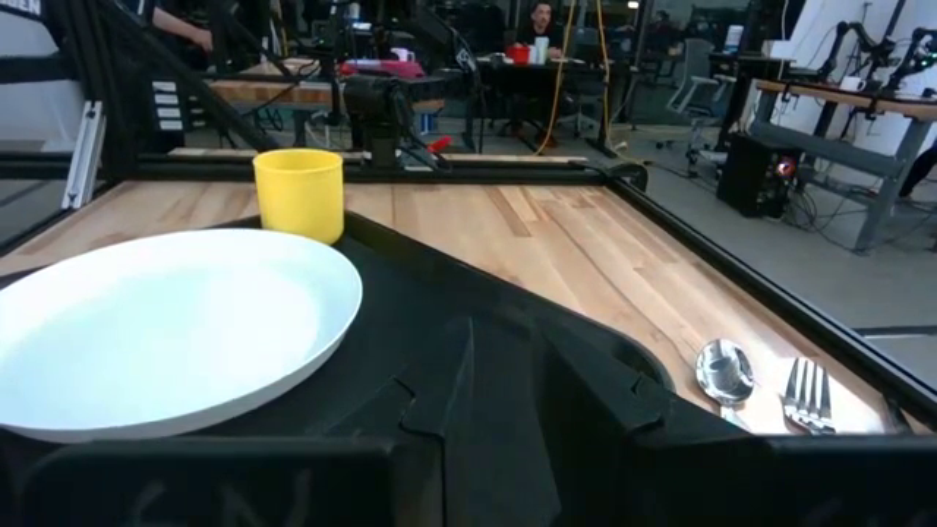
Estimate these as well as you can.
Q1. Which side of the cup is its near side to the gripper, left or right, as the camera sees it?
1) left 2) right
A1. 2)

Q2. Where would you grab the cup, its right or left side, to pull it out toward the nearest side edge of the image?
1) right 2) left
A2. 2)

